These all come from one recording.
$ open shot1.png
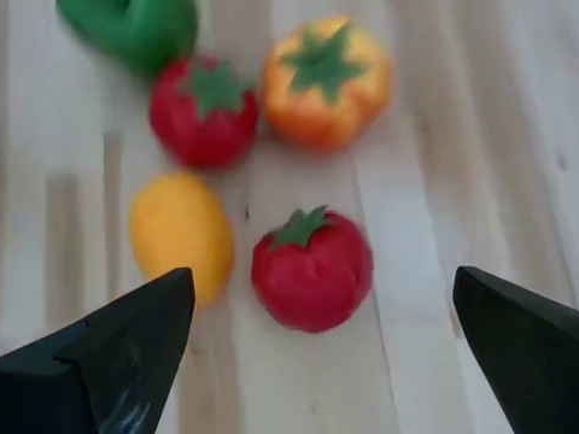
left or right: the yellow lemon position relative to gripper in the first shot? left
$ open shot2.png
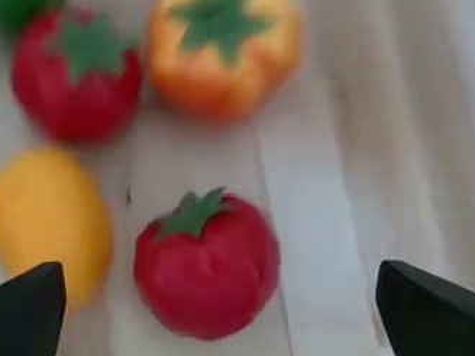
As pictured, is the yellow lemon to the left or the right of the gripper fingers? left
